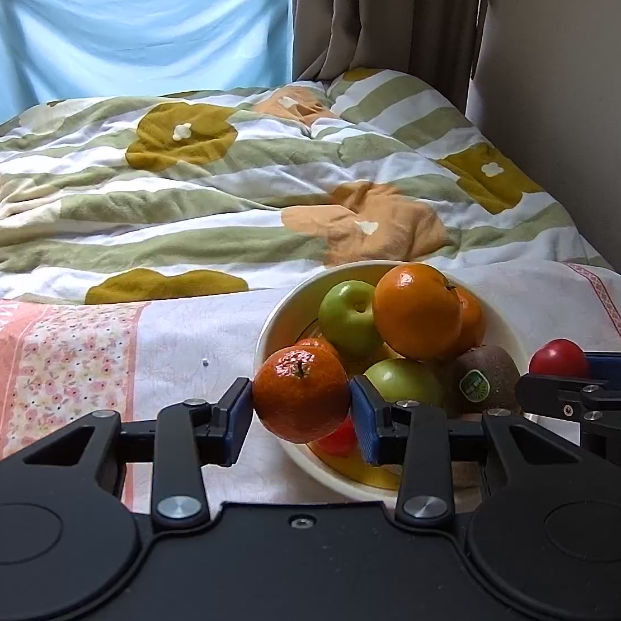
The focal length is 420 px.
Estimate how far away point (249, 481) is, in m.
0.241
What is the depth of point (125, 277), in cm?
61.1
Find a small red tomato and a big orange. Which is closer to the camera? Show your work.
Small red tomato: at (559, 357), depth: about 16.4 cm
Big orange: at (415, 301), depth: about 23.1 cm
Comparison: 16.4 < 23.1
Closer to the camera: small red tomato
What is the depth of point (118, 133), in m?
0.870
